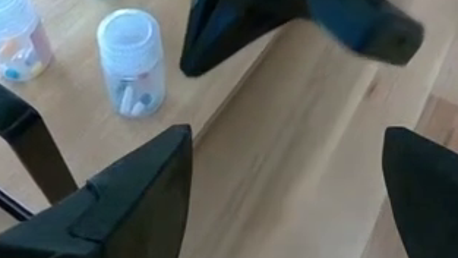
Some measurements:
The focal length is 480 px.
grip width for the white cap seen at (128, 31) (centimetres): 3.0
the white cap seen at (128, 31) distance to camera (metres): 0.236
